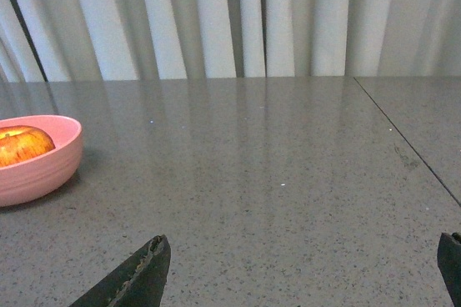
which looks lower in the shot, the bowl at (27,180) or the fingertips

The fingertips

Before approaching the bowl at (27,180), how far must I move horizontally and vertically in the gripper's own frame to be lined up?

8.7 inches to the left, 3.4 inches down

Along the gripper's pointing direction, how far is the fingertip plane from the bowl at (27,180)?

6.7 inches

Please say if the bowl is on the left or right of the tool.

Left

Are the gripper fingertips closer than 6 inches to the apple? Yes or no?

No

